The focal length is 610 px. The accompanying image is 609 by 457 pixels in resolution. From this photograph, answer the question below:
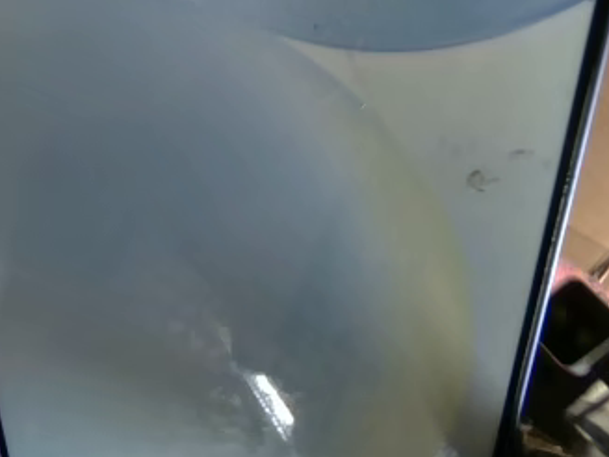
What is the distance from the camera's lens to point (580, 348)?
353 millimetres

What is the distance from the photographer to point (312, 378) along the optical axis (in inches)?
3.29

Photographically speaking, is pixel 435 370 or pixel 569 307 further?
pixel 569 307

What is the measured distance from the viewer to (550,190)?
0.241 ft

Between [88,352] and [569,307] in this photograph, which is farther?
[569,307]

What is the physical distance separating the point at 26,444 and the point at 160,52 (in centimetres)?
6.0

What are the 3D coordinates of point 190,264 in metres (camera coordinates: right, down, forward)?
(-0.015, 0.005, 0.076)

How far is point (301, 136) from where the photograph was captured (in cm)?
6.9

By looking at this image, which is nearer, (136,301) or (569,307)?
(136,301)

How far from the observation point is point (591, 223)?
0.90m

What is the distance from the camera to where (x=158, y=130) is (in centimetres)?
6.9

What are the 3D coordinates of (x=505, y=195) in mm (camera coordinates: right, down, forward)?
(24, -4, 73)

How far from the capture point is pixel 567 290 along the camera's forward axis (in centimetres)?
36.8

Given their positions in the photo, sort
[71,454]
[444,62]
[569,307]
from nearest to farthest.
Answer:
1. [444,62]
2. [71,454]
3. [569,307]

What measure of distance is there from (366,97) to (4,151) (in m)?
0.04

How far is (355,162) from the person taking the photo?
0.233 ft

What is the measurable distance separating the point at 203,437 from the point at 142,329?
20mm

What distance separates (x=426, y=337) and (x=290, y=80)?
0.04 m

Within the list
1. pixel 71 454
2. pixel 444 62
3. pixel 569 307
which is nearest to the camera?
pixel 444 62

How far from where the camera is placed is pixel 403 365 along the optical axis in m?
0.08

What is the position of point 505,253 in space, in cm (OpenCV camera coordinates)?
(2.5, 0.3, 7.7)

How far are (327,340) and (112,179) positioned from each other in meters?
0.04
